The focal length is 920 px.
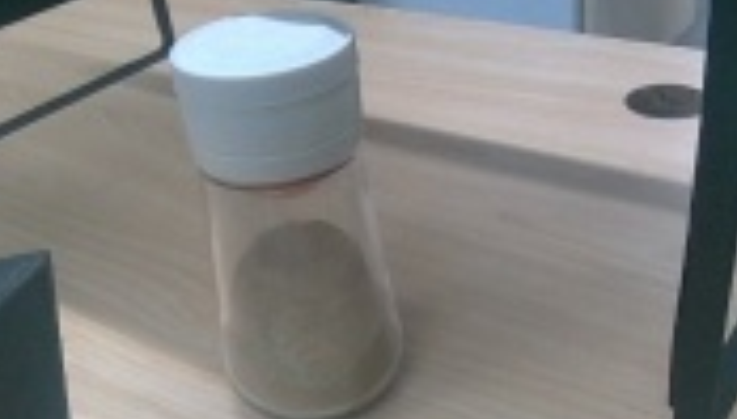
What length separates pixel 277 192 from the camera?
0.33 meters

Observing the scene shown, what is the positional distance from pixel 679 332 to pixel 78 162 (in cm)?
48.1

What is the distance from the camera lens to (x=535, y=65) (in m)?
0.76

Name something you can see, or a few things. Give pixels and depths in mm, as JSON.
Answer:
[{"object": "pepper shaker", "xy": [298, 247], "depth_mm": 348}]

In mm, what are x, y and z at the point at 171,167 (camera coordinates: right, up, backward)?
(-138, 29, -652)

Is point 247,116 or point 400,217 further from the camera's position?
point 400,217

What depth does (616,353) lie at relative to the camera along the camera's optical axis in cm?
41.7

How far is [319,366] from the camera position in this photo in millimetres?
376

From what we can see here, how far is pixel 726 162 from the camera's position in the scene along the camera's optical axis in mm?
278

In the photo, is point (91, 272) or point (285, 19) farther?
point (91, 272)

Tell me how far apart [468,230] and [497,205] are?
0.04 meters

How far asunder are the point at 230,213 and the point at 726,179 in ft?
0.57

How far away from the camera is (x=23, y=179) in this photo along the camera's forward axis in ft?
2.16

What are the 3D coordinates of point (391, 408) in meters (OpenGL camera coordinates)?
(0.011, -0.087, -0.400)

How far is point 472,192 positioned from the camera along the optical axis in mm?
573

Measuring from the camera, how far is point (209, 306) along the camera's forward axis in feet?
1.59

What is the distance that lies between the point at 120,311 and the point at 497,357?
203mm

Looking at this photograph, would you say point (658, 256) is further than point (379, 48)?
No
